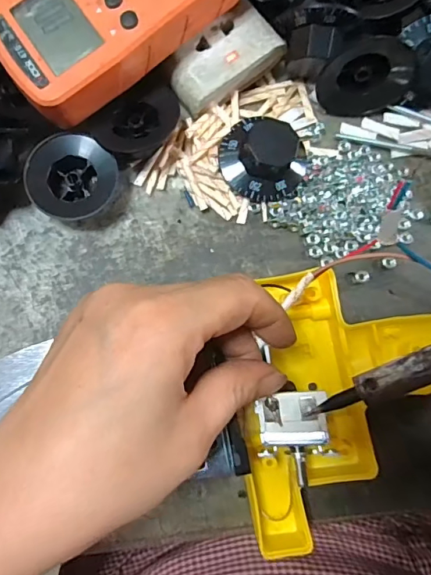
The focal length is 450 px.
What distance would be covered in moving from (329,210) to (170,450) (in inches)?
6.64

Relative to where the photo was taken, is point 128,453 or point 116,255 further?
point 116,255

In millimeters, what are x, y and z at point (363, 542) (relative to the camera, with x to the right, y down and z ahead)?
(107, 189, 369)

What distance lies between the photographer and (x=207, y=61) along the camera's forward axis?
24.4cm

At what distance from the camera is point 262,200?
10.12 inches

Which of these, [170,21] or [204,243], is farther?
[204,243]

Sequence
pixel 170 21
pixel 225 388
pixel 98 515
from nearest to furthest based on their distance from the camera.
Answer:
1. pixel 98 515
2. pixel 225 388
3. pixel 170 21

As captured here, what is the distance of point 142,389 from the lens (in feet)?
0.448

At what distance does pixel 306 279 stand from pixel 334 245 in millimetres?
62

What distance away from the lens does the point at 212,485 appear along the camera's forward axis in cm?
24.0

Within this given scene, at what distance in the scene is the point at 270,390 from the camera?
18.9 cm

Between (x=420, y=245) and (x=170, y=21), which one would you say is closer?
(x=170, y=21)

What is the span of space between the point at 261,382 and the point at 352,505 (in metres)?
0.107

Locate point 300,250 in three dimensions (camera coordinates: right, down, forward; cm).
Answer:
(4.6, -2.1, 26.5)

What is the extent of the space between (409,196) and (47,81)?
207 mm

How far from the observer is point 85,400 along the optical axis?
13.7cm

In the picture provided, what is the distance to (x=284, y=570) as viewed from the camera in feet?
1.098

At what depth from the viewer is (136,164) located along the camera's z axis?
257mm

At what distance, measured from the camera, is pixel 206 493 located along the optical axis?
23.8cm

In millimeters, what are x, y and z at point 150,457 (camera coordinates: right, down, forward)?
(-21, 53, 142)

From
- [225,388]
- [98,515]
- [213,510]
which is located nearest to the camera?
[98,515]

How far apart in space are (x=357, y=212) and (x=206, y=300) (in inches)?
5.78

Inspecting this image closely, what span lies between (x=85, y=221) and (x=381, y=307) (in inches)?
6.74
